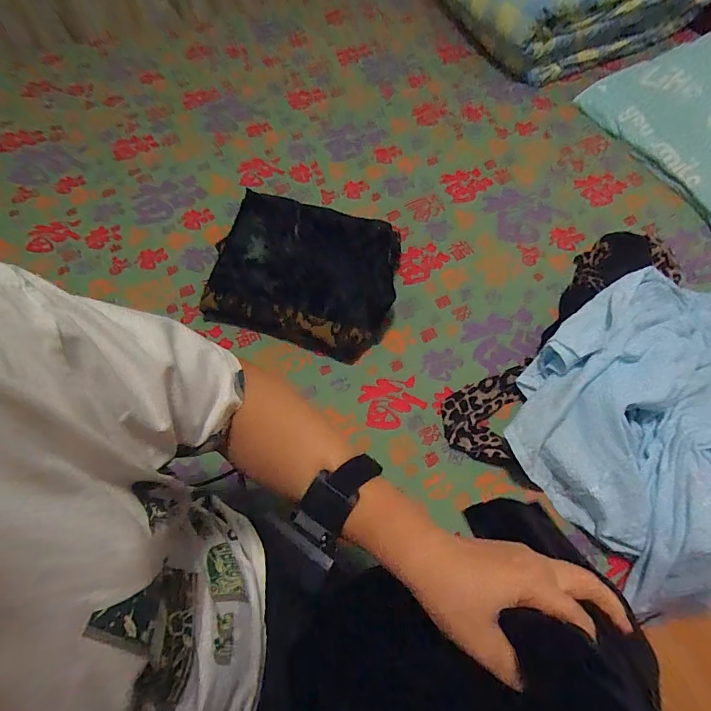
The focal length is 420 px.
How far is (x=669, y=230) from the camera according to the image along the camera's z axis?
2.734 feet

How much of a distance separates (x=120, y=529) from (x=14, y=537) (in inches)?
2.22

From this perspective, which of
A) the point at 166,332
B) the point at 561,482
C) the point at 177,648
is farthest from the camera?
the point at 561,482

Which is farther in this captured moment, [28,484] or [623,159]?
[623,159]

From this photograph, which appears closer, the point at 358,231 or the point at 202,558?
the point at 202,558

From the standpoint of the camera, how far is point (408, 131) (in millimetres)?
942

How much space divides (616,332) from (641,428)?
0.450 ft

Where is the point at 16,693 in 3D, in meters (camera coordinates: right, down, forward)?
(-0.149, 0.149, 0.187)

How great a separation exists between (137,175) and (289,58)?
50.7 cm

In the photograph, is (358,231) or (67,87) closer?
(358,231)

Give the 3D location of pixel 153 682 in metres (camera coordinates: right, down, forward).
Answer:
(-0.144, 0.232, 0.301)

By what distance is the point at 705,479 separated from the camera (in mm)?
509

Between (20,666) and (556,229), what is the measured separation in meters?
0.941

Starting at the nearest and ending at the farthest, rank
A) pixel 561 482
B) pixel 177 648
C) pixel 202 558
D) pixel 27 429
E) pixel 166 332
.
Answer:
pixel 27 429
pixel 166 332
pixel 177 648
pixel 202 558
pixel 561 482

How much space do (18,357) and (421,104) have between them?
1035 mm

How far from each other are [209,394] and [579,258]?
2.451 feet

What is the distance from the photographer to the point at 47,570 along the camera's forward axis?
0.194 meters

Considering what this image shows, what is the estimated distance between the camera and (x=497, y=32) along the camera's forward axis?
0.978 m

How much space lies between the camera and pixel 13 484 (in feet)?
0.626

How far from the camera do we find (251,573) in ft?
1.457

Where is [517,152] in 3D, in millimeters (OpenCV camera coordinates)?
(365, -458, 955)

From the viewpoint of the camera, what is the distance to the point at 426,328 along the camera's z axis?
718 mm

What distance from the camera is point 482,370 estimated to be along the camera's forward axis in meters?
0.689
